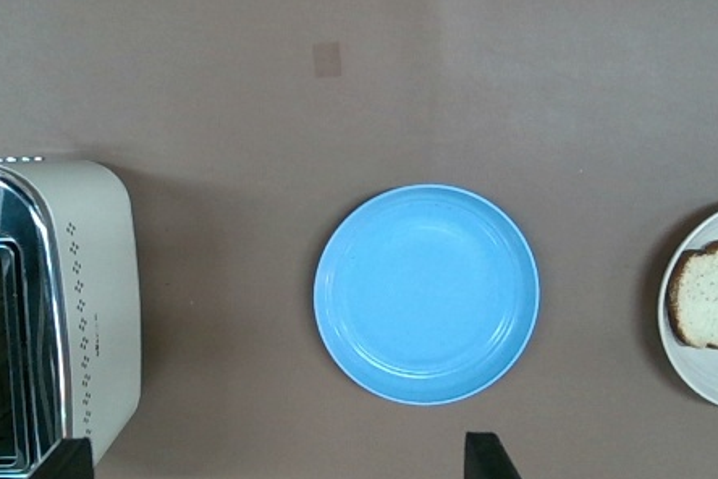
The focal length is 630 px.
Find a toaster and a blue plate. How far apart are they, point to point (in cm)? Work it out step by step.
Toaster: pixel (15, 246), depth: about 38.4 cm
Blue plate: pixel (427, 293), depth: about 56.6 cm
Offset in the image plane: about 28.8 cm
Depth offset = 56.6 - 38.4 = 18.2 cm
Total distance = sqrt(offset in the image plane^2 + depth offset^2) = sqrt(28.8^2 + 18.2^2) = 34.1 cm
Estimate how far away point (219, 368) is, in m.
0.579
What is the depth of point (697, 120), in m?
0.559
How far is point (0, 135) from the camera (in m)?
0.557
